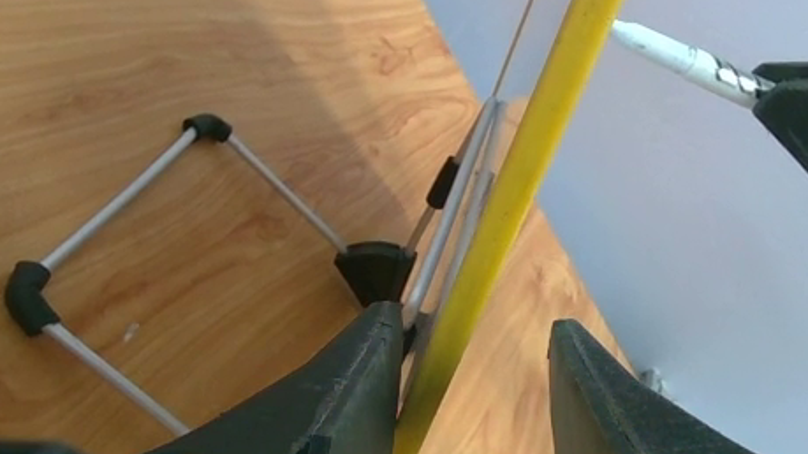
- how far r the fingers from the white marker
- 11.9 cm
